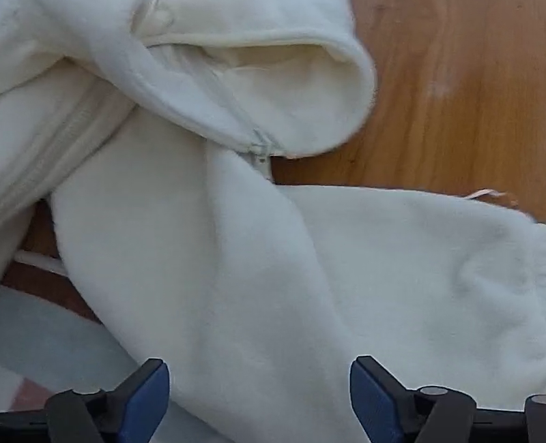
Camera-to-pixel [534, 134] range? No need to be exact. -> Depth: 23 centimeters.
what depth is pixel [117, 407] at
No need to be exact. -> Its depth is about 8 centimeters.
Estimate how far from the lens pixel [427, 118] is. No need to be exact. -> Roughly 24 centimeters.
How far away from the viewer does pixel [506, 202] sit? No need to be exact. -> Close to 21 centimeters.
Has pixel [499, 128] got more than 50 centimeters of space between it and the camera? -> No
